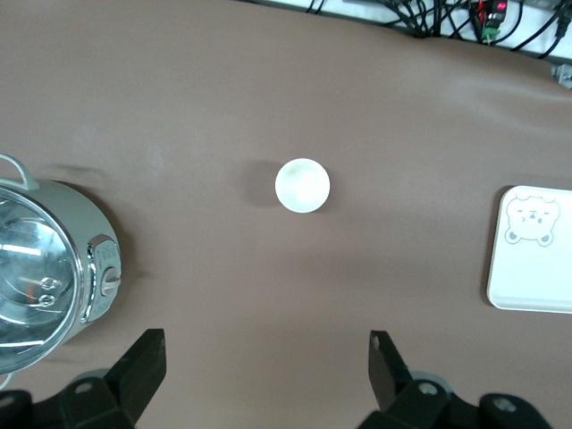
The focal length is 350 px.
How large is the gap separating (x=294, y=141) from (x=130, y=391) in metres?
0.487

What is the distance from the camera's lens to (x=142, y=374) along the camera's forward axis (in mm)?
128

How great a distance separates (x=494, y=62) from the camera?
1.901 feet

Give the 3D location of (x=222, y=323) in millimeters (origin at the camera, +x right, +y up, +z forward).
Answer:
(-111, -178, 583)

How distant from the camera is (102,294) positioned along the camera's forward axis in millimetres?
476

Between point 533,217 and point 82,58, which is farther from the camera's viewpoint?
point 533,217

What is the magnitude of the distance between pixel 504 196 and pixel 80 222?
0.671 m

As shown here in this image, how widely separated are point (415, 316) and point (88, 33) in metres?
0.704

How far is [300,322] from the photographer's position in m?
0.594

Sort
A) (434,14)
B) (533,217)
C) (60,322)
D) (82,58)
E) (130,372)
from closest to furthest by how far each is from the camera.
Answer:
(130,372) < (60,322) < (82,58) < (434,14) < (533,217)

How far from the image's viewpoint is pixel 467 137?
23.15 inches

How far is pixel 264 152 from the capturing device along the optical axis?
0.563 meters

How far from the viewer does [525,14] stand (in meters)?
0.579

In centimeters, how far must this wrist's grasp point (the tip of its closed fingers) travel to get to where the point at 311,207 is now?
34.9

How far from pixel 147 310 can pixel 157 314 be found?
0.72 inches

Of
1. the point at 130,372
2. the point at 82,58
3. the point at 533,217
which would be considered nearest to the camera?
the point at 130,372

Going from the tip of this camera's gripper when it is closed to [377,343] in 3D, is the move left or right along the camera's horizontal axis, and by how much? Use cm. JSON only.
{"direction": "right", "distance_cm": 4.5}

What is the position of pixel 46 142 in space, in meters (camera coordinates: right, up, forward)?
(-0.377, 0.118, 0.532)

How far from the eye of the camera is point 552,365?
642mm

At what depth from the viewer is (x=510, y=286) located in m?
0.614

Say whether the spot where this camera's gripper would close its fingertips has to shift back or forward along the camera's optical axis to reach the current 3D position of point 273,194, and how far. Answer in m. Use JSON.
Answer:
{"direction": "forward", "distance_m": 0.407}

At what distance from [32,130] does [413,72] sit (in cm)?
61.2

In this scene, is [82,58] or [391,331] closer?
[82,58]

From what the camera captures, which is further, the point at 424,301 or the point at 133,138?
the point at 424,301

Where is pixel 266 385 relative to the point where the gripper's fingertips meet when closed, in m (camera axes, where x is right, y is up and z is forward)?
(-0.028, -0.228, 0.435)

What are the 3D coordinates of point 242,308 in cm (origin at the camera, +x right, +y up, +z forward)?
(-7.8, -15.2, 58.3)

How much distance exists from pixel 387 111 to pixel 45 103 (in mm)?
539
